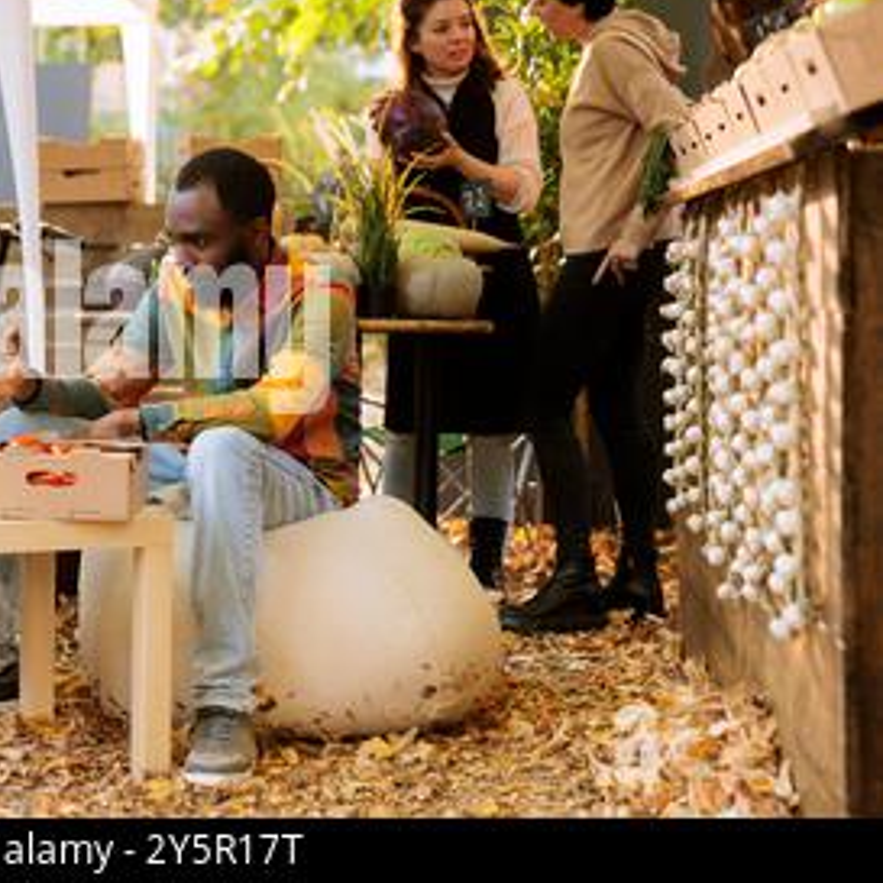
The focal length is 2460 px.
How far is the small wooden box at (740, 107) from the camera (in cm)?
450.8
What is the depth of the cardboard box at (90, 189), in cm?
938.3
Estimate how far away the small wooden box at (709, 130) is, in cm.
493.8
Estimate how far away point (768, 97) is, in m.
4.123
